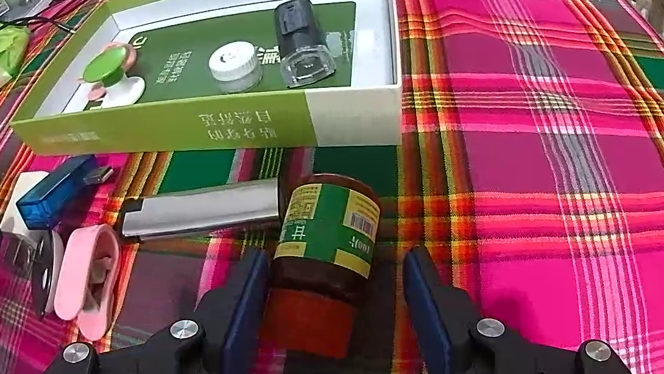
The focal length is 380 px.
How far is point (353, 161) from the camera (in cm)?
16.2
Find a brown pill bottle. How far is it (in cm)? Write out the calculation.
Position in the image: (323, 260)
Endpoints: (275, 251), (369, 276)
Apparent size = sqrt((369 - 275)^2 + (276 - 251)^2) = 97 px
Actual size ≈ 3.0 cm
Depth = focal length * actual size / apparent size = 380 * 3.0 / 97 = 11.8 cm
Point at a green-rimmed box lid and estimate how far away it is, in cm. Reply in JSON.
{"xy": [170, 24], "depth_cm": 26.7}
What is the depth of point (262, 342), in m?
0.12
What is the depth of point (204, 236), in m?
0.15
